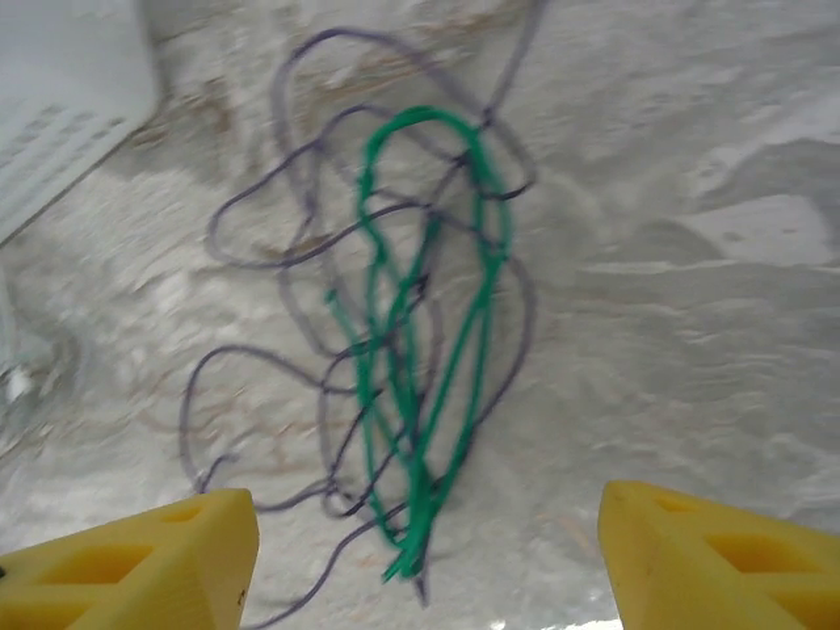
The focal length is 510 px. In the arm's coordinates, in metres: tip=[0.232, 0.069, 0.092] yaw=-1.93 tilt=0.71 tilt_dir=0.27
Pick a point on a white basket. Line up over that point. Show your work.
White basket: pixel (80, 85)
Spot straight below the gripper: (538, 448)
Error right in the picture ≈ -0.163 m
Error up in the picture ≈ 0.141 m
Picture right, in the arm's axes = (cos(yaw), sin(yaw)) = (cos(-1.93), sin(-1.93)) = (-0.352, -0.936)
Picture up, in the arm's axes = (-sin(yaw), cos(yaw)) = (0.936, -0.352)
Move = error right * picture right + error up * picture up = -0.163 * (-0.352, -0.936) + 0.141 * (0.936, -0.352) = (0.189, 0.103) m
New position = tip + move = (0.232, 0.069) + (0.189, 0.103) = (0.421, 0.172) m
Length of the move = sqrt(0.189^2 + 0.103^2) = 0.215 m
Lined up already (within 0.02 m)? 0.215 >= 0.02, so no
